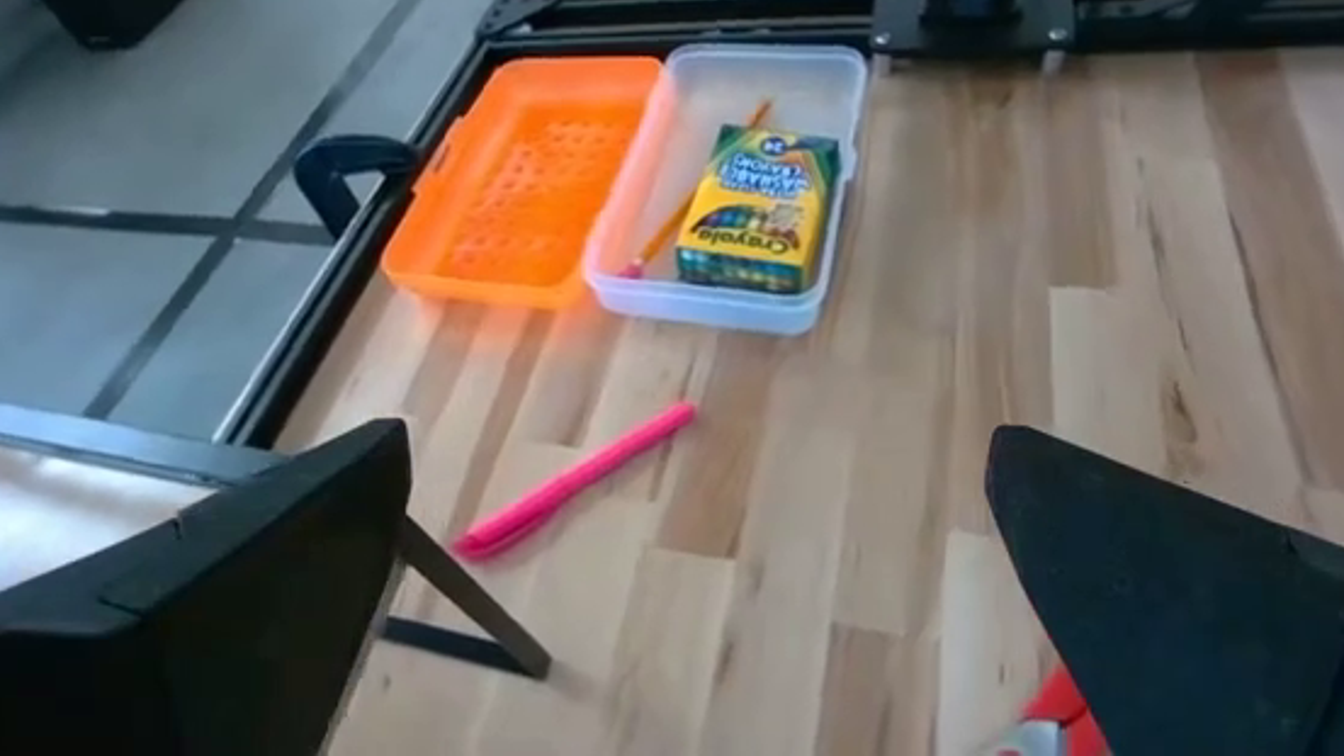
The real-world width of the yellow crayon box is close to 7.6 cm.
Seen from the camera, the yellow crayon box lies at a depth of 43.5 cm.
